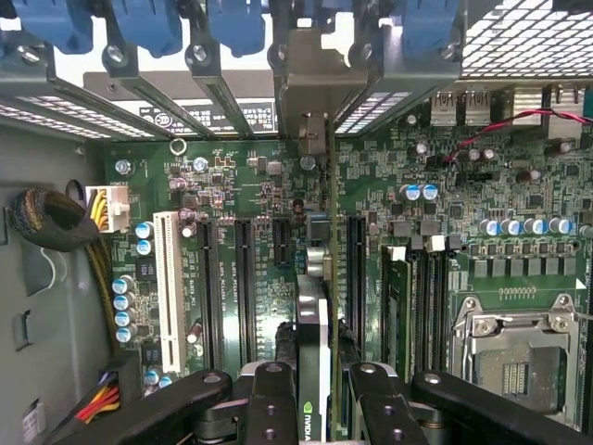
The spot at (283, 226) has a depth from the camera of 7.9 in.
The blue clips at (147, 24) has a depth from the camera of 3.0 in.
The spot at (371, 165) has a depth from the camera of 7.9 in.
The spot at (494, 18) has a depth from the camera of 4.1 in.
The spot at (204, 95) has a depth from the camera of 4.4 in.
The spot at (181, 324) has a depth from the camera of 7.8 in.
